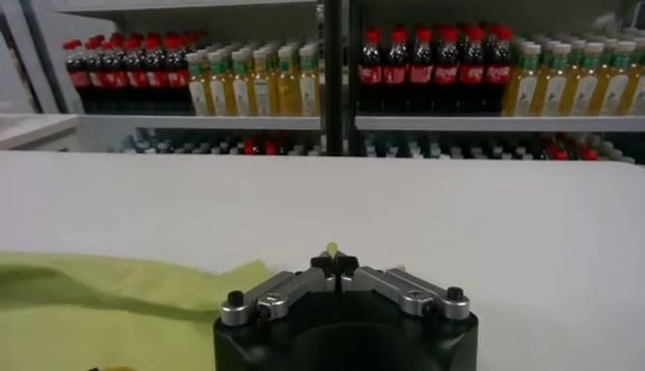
* **camera-to-spot at x=537, y=107 distance:** 94.5 centimeters
* **camera-to-spot at x=487, y=240 distance:** 34.5 centimeters
* **camera-to-spot at x=173, y=357 distance:** 23.6 centimeters
* **camera-to-spot at x=31, y=268 distance:** 30.0 centimeters
* **camera-to-spot at x=391, y=233 distance:** 36.1 centimeters
* **camera-to-spot at x=203, y=135 distance:** 134.7 centimeters
